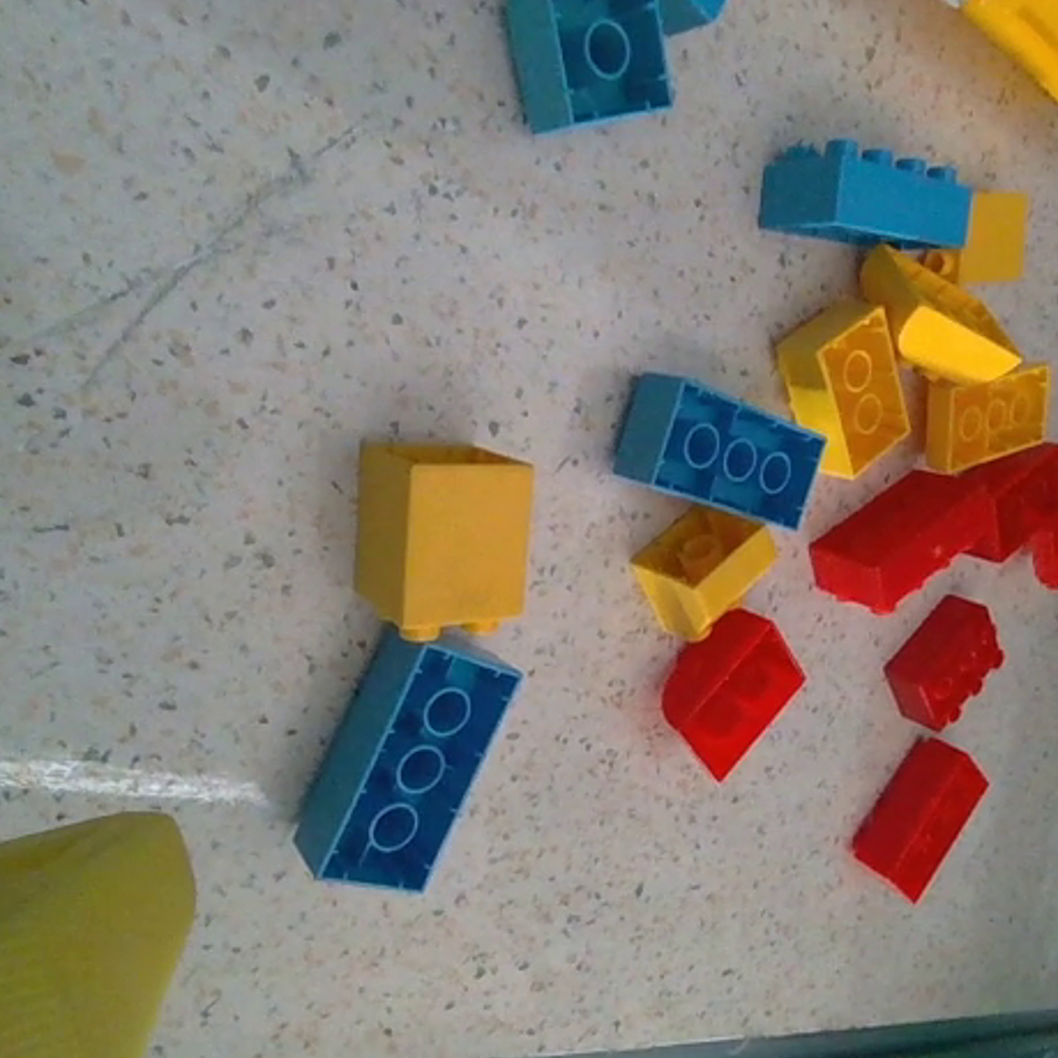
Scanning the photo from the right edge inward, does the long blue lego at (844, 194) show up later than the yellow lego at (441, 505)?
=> no
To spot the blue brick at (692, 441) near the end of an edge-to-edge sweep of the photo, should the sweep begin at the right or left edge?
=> left
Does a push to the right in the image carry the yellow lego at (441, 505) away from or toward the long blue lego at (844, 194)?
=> toward
